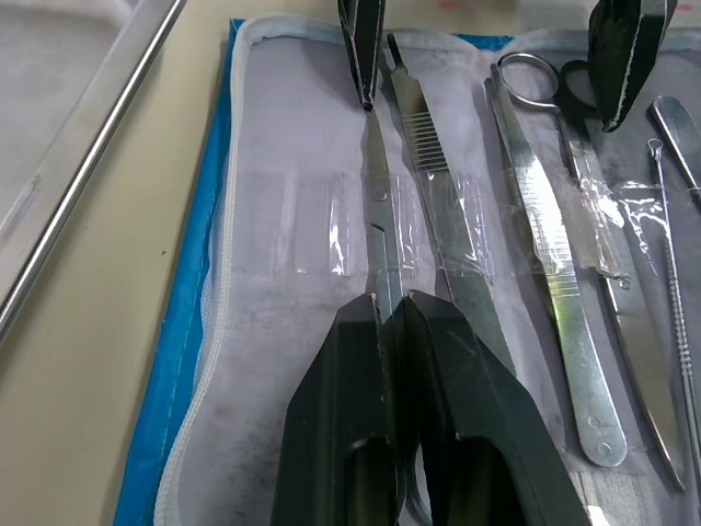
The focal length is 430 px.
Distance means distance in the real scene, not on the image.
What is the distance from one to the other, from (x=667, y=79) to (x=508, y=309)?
0.11 metres

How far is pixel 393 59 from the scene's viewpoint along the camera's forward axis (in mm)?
148

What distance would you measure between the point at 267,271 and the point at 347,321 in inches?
1.28

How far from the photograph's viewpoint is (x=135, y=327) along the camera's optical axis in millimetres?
104

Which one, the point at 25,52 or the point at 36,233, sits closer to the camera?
the point at 36,233

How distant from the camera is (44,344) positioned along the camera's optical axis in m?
0.10

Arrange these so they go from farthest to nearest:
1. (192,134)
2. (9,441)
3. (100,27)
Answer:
(100,27) > (192,134) > (9,441)

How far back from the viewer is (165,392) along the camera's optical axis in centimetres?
9.4

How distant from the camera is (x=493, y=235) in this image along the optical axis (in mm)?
116

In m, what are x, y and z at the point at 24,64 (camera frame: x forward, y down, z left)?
(0.146, -0.069, 0.113)

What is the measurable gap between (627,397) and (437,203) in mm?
65

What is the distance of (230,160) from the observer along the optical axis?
0.12 metres

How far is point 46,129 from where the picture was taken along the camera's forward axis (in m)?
0.13

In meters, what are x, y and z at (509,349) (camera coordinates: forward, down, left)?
(0.101, 0.020, -0.037)

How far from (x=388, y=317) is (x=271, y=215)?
4.2 cm

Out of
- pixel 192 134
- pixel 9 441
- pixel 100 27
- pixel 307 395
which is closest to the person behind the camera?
pixel 307 395

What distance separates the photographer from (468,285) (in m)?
0.11

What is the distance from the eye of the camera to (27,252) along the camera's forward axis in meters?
0.11

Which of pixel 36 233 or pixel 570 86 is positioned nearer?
pixel 36 233

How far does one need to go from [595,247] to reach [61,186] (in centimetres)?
14.4

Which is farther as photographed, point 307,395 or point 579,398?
point 579,398

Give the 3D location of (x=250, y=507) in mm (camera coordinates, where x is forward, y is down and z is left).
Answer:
(84, 48, 20)

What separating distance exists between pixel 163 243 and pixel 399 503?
8.5 centimetres
